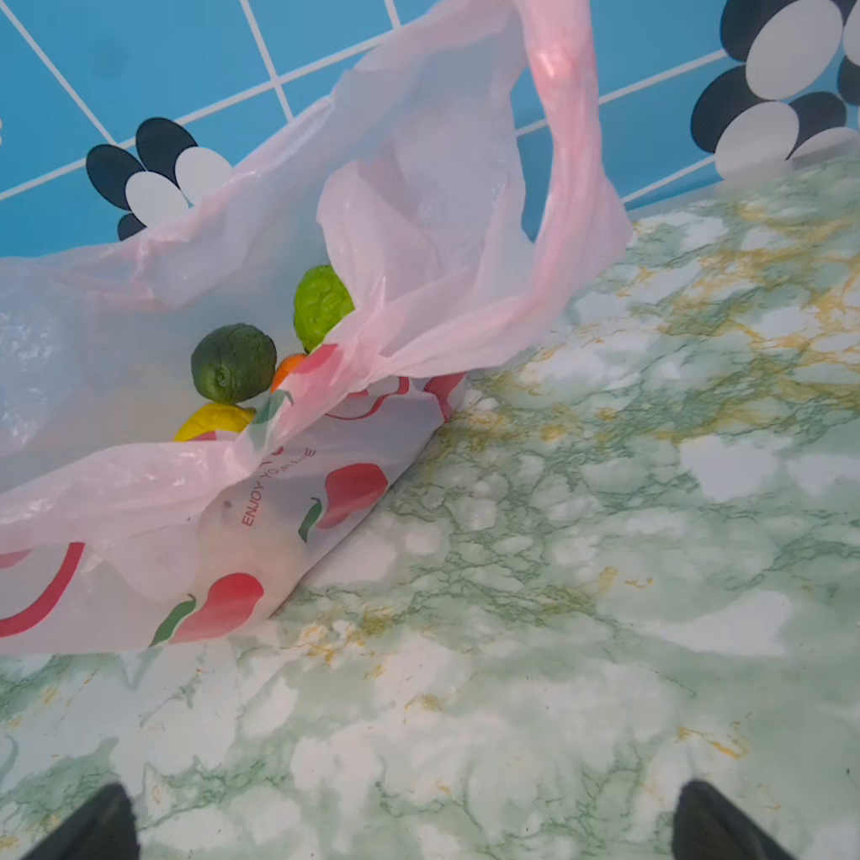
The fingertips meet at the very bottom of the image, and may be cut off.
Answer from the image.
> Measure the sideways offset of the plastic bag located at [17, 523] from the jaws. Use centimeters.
13.8 left
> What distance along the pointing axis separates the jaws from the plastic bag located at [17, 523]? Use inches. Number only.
4.6
